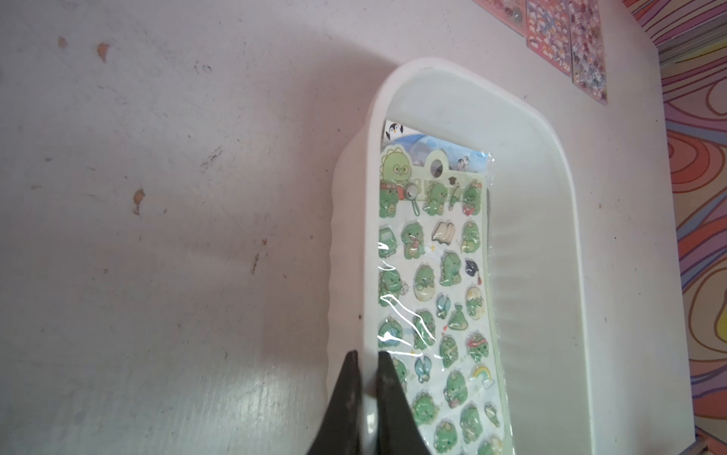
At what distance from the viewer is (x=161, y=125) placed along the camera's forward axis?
0.119m

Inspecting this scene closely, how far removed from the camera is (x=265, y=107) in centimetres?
14.2

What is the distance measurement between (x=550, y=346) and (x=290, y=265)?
188mm

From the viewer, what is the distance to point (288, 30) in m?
0.153

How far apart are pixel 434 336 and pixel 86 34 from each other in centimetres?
22.5

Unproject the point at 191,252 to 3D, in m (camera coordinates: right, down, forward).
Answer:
(-0.082, 0.013, 0.121)

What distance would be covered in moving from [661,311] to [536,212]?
422 millimetres

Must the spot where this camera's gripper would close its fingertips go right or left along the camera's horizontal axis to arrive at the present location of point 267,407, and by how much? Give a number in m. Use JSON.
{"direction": "left", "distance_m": 0.050}

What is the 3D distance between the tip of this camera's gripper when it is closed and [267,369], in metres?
0.065

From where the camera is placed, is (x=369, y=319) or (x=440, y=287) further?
(x=440, y=287)

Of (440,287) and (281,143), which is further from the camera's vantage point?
(440,287)

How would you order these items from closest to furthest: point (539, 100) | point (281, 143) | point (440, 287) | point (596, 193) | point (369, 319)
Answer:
point (369, 319)
point (281, 143)
point (440, 287)
point (539, 100)
point (596, 193)

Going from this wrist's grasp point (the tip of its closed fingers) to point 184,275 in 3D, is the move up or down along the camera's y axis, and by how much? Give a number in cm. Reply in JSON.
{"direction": "up", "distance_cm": 2.8}

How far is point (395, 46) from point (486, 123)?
87mm

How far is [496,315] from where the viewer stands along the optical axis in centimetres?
20.3

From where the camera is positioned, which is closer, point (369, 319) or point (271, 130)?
point (369, 319)

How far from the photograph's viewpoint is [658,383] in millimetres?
370

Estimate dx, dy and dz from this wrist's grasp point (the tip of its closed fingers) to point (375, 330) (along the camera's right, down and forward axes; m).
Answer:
(0.004, -0.015, -0.004)

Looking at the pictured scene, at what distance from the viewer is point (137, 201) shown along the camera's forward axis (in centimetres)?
11.3

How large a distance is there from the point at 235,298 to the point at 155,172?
0.216 feet

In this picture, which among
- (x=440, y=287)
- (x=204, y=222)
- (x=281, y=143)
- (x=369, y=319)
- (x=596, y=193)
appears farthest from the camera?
(x=596, y=193)

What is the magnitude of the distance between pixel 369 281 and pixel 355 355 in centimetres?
2.4

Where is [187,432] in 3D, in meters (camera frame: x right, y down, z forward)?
(-0.079, 0.088, 0.114)

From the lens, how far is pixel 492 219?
211 millimetres

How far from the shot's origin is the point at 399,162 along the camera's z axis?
0.154 meters

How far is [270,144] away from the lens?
0.142 meters

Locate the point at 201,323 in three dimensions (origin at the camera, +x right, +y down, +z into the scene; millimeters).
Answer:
(-77, 44, 120)
